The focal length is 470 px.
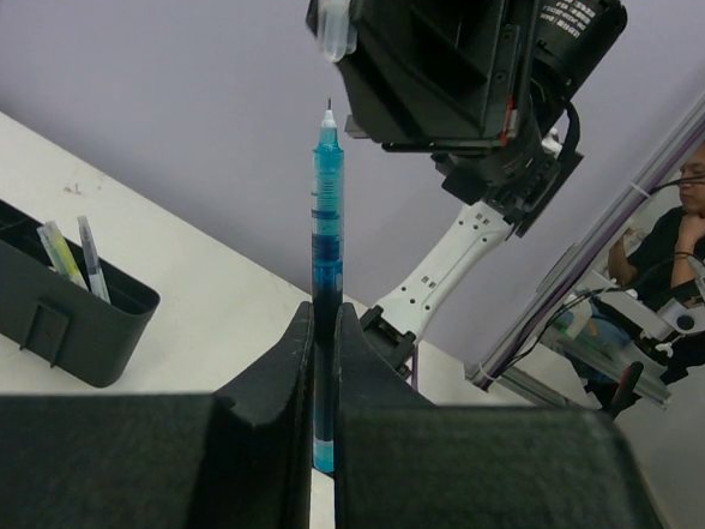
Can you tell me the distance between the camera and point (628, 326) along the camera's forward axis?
1.41 m

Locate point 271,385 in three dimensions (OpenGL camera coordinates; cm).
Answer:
(-1.5, -2.2, -8.5)

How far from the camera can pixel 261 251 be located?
85.0 centimetres

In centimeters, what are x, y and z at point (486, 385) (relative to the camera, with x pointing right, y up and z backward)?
(24.1, -21.8, -84.4)

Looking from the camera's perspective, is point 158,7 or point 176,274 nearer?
point 176,274

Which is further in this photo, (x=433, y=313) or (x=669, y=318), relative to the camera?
(x=669, y=318)

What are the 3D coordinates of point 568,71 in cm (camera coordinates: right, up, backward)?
(12.2, 10.9, -26.1)

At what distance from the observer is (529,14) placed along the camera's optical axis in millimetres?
199

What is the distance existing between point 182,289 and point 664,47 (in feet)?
2.48

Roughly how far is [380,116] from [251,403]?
0.14m

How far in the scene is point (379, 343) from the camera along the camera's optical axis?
50.4 cm

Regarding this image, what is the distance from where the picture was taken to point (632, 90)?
0.68m

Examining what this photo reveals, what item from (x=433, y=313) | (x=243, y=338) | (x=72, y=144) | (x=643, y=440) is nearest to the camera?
(x=433, y=313)

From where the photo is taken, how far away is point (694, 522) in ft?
7.33

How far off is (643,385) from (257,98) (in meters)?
1.21

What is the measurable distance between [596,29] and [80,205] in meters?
0.69

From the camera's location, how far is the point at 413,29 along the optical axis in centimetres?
15.5

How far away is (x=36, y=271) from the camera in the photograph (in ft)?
1.35

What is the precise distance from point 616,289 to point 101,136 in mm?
917

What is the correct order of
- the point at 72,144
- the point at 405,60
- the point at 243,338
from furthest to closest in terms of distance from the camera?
1. the point at 72,144
2. the point at 243,338
3. the point at 405,60

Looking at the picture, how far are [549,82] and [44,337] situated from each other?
0.47 m

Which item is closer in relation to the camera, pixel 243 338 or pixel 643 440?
pixel 243 338

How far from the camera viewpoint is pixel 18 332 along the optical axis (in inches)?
17.37
